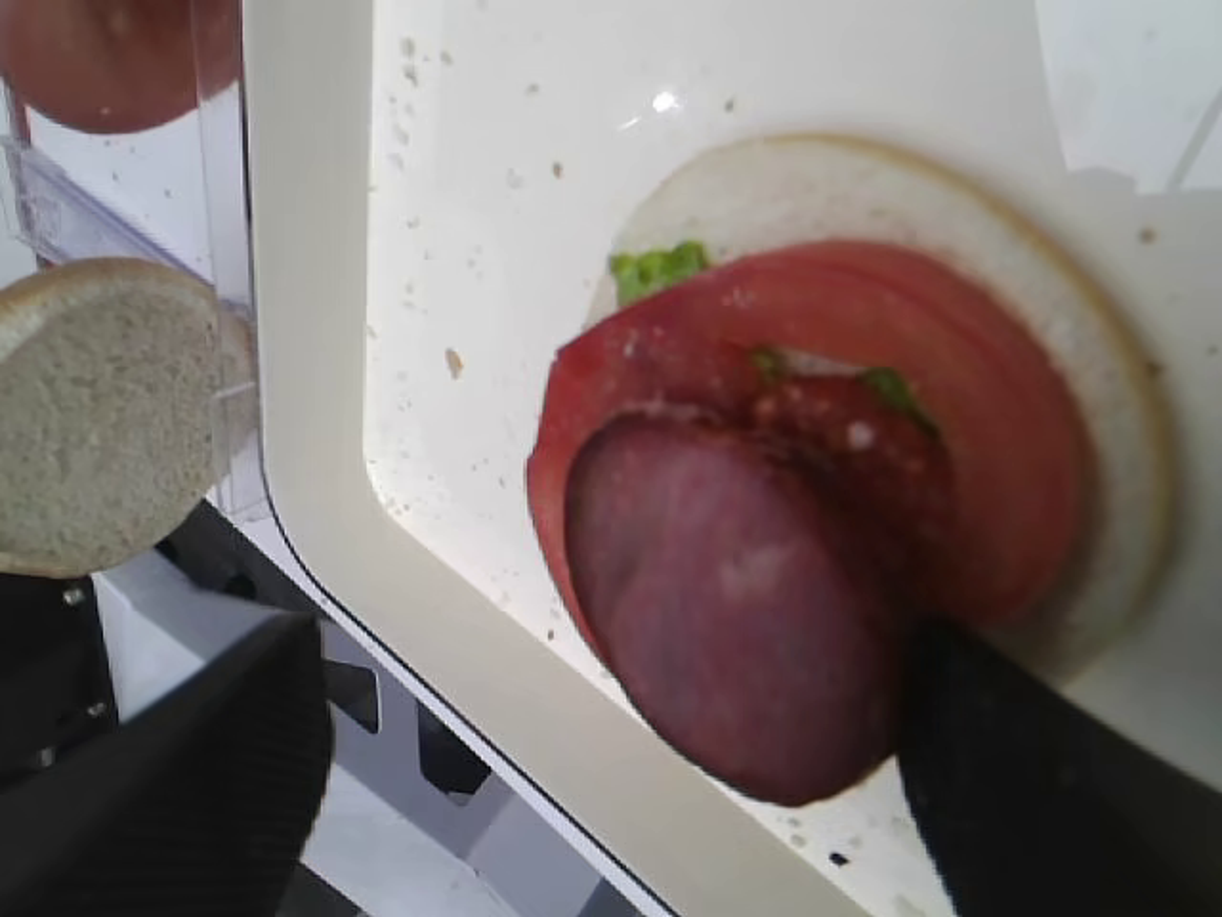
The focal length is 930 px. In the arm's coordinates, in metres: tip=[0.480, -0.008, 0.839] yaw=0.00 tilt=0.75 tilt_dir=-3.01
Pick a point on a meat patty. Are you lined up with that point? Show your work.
Meat patty: at (736, 612)
Going straight down, the gripper lands at: (663, 650)
Error right in the image ≈ 0.009 m
Error up in the image ≈ 0.010 m
Image right, in the arm's axes = (cos(yaw), sin(yaw)) = (cos(0.00), sin(0.00)) = (1.000, 0.000)
Image up, in the arm's axes = (-sin(yaw), cos(yaw)) = (0.000, 1.000)
Move = error right × image right + error up × image up = 0.009 × (1.000, 0.000) + 0.010 × (0.000, 1.000) = (0.009, 0.010) m
New position = tip + move = (0.480, -0.008) + (0.009, 0.010) = (0.489, 0.002) m
Distance to move = √(0.009² + 0.010²) = 0.013 m
Lined up (within 0.02 m)? 0.013 < 0.02, so yes
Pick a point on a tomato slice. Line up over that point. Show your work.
Tomato slice: at (1012, 392)
Going straight down, the gripper lands at: (663, 650)
Error right in the image ≈ 0.028 m
Error up in the image ≈ 0.038 m
Image right, in the arm's axes = (cos(yaw), sin(yaw)) = (cos(0.00), sin(0.00)) = (1.000, 0.000)
Image up, in the arm's axes = (-sin(yaw), cos(yaw)) = (0.000, 1.000)
Move = error right × image right + error up × image up = 0.028 × (1.000, 0.000) + 0.038 × (0.000, 1.000) = (0.028, 0.038) m
New position = tip + move = (0.480, -0.008) + (0.028, 0.038) = (0.508, 0.030) m
Distance to move = √(0.028² + 0.038²) = 0.047 m
Lined up before moving (within 0.02 m)? 0.047 ≥ 0.02, so no
